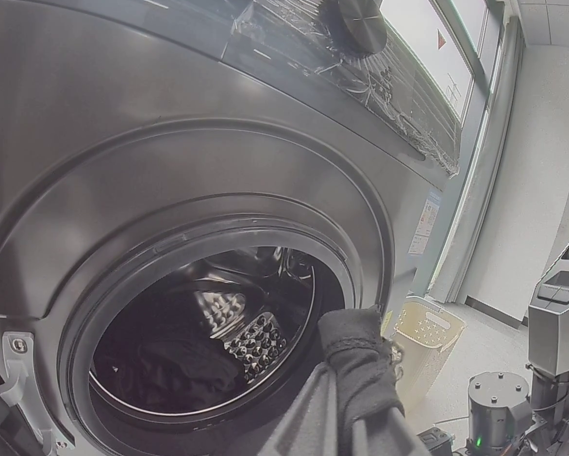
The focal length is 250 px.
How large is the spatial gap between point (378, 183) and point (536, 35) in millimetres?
3041

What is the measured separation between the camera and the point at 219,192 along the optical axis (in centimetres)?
17.2

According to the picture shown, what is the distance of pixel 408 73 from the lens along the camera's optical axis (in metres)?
0.22

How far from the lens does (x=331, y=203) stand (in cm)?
22.9

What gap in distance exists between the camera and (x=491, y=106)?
5.025 feet

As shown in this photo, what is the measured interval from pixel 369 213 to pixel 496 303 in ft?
7.65

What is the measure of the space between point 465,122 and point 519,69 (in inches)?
38.06

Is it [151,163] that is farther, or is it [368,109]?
[368,109]

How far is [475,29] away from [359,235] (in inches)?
93.31

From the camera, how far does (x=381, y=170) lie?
24.2 cm

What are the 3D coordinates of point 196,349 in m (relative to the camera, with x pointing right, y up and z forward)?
(-0.142, -0.185, 0.368)

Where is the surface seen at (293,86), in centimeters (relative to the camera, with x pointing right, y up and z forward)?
(0.3, 9.7, 16.1)

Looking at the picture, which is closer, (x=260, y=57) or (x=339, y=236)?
(x=260, y=57)

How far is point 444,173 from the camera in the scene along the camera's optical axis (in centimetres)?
32.5

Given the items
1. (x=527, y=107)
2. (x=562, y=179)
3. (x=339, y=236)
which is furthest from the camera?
(x=527, y=107)

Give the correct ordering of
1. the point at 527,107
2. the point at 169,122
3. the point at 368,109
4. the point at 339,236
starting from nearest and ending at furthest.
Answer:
the point at 169,122, the point at 368,109, the point at 339,236, the point at 527,107

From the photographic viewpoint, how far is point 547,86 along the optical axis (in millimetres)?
1275

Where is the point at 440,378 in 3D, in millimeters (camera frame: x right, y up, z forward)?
(682, -704, 899)

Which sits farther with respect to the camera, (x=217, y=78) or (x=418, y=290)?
(x=418, y=290)

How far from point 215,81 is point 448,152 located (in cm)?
32.3

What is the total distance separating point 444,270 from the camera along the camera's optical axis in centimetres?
184.2

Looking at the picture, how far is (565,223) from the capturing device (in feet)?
4.02

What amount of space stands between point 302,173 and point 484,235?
2.32 m
